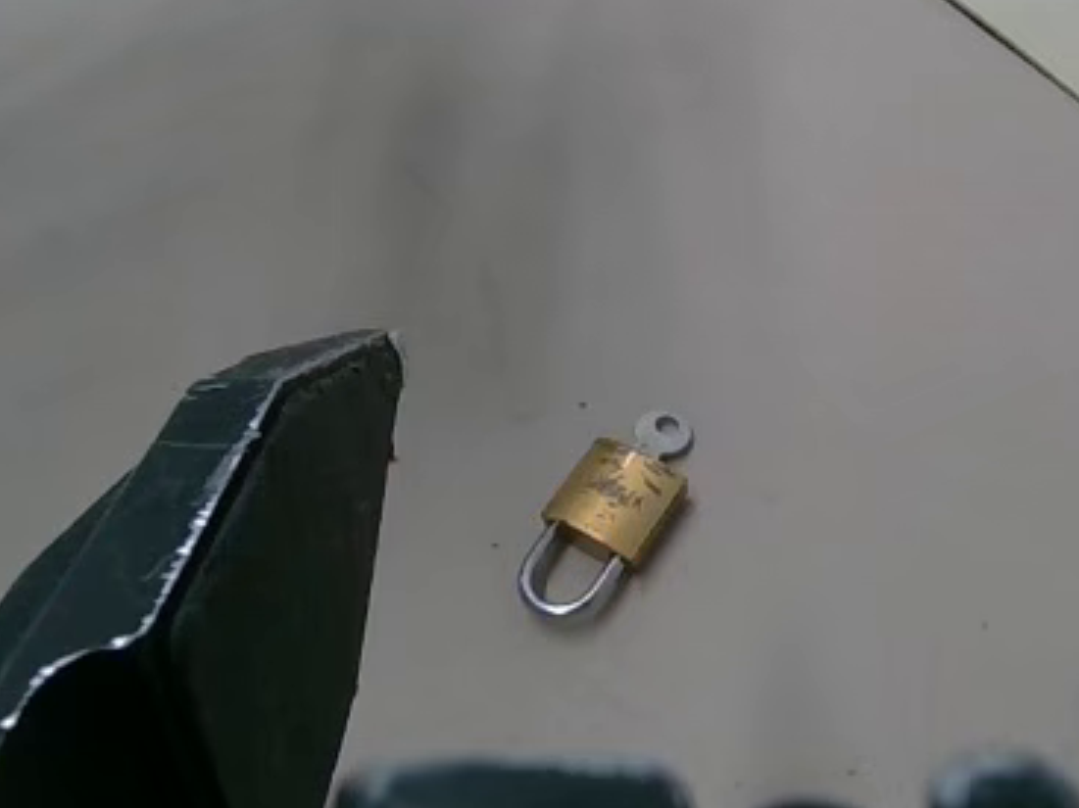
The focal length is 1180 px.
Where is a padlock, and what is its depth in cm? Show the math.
Location: (618, 498)
Edges: (535, 612), (652, 456)
Size in pixels = √((652 − 535)² + (612 − 456)²) = 195 px
Real size ≈ 4.0 cm
Depth = focal length × real size ÷ size in pixels = 1180 × 4.0 ÷ 195 = 24.2 cm
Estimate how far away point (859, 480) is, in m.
0.25
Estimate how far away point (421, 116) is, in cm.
34.1
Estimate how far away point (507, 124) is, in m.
0.34
